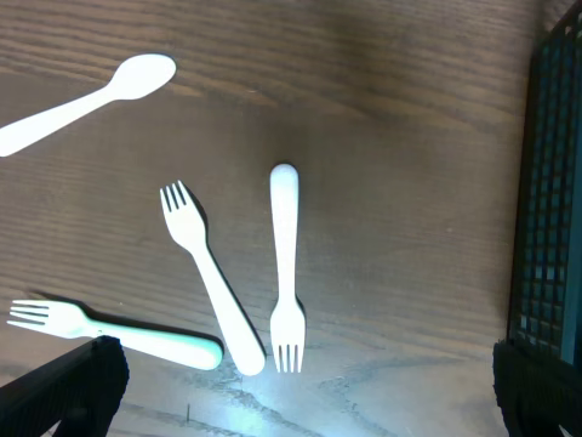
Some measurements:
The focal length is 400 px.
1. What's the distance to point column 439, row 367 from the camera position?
29.9 cm.
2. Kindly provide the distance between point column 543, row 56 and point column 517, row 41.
Just about 3.3 cm.
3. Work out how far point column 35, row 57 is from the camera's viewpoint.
The depth is 32.7 cm.
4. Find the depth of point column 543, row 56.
Close to 29.7 cm.
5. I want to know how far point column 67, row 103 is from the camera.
Estimated at 32.2 cm.
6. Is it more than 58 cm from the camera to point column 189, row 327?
No.
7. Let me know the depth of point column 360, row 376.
About 30.0 cm.
